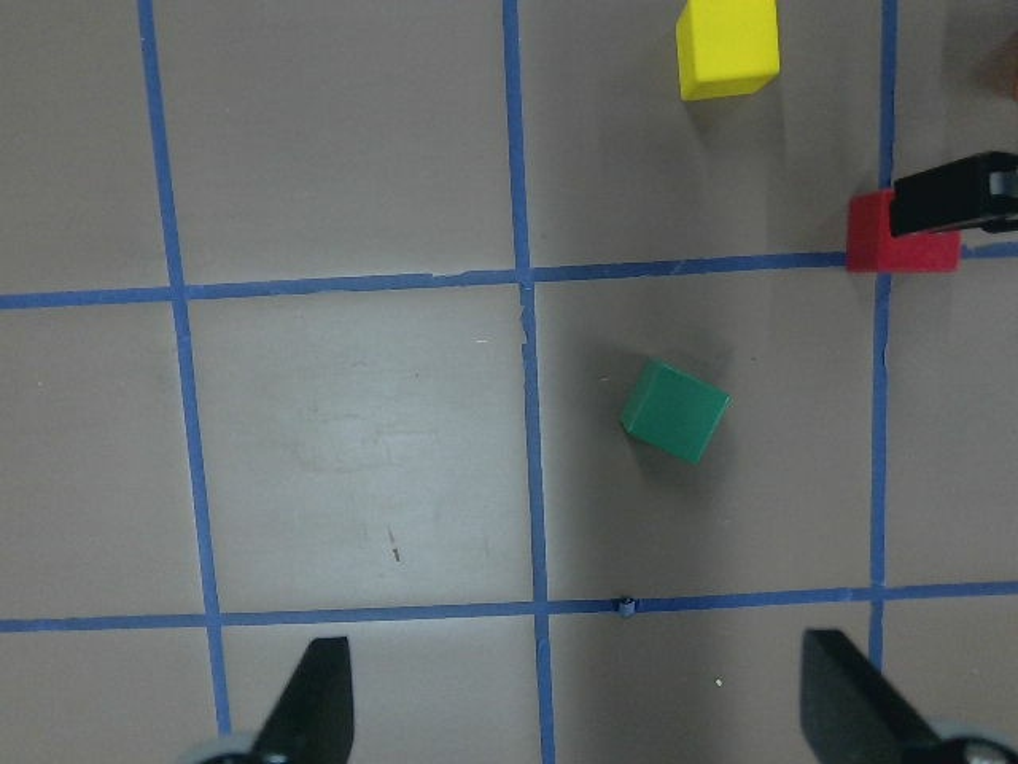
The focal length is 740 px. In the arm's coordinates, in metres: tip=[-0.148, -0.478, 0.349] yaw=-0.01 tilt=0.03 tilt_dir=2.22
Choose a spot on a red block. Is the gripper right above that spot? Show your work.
Red block: pixel (875, 250)
Going straight down, the gripper lands at: (543, 420)
Offset right in the picture ≈ 0.202 m
Offset up in the picture ≈ 0.109 m
Picture right, in the arm's axes = (cos(yaw), sin(yaw)) = (cos(-0.01), sin(-0.01)) = (1.000, -0.010)
Picture up, in the arm's axes = (-sin(yaw), cos(yaw)) = (0.010, 1.000)
Move = offset right × picture right + offset up × picture up = 0.202 × (1.000, -0.010) + 0.109 × (0.010, 1.000) = (0.203, 0.107) m
Target = tip + move = (-0.148, -0.478) + (0.203, 0.107) = (0.055, -0.371) m
Distance to move = √(0.203² + 0.107²) = 0.229 m
Lined up (within 0.02 m)? 0.229 ≥ 0.02, so no
